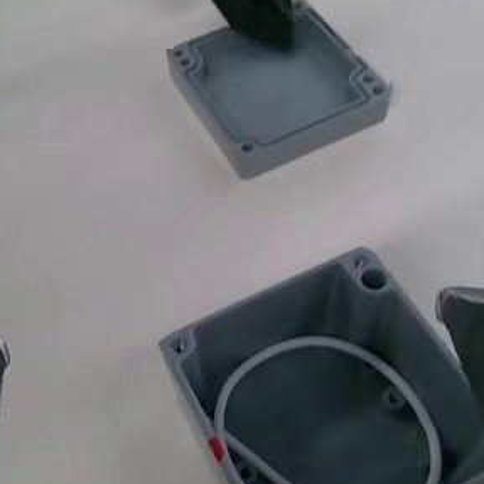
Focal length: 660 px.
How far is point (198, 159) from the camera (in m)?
0.28
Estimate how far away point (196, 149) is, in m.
0.28
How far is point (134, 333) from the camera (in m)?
0.24
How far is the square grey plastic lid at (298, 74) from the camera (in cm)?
29.2
